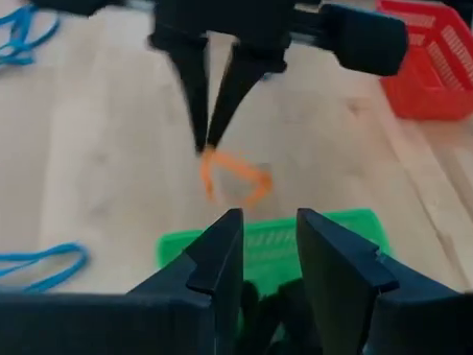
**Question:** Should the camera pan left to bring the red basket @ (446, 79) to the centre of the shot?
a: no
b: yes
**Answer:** a

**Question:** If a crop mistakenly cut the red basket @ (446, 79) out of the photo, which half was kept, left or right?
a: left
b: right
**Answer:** a

